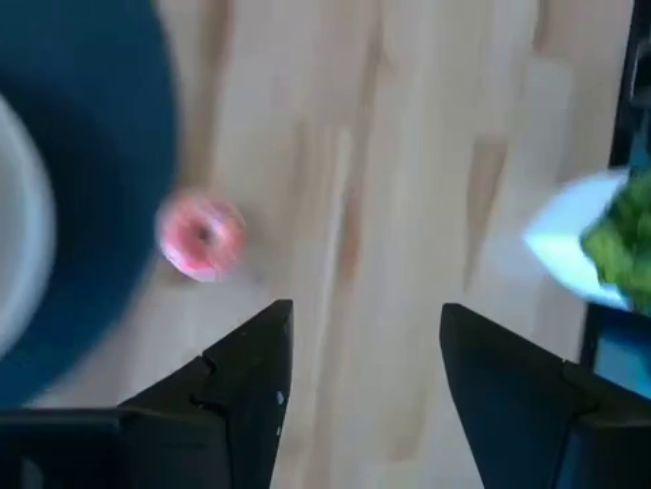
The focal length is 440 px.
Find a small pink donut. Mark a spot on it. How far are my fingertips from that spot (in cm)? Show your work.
Where the fingertips would meet: at (377, 326), depth: about 11.0 cm
Small pink donut: at (202, 230), depth: about 25.7 cm
Ahead = object depth - fingertip depth = 25.7 - 11.0 = 14.7 cm
Right of the fingertips: about -8.8 cm
Down from the fingertips: about -3.0 cm
Distance = sqrt(ahead^2 + right^2 + down^2) = sqrt(14.7^2 + (-8.8)^2 + (-3.0)^2) = 17.4 cm
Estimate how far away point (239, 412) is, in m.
0.07
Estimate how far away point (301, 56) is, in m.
0.28
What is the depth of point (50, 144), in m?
0.24
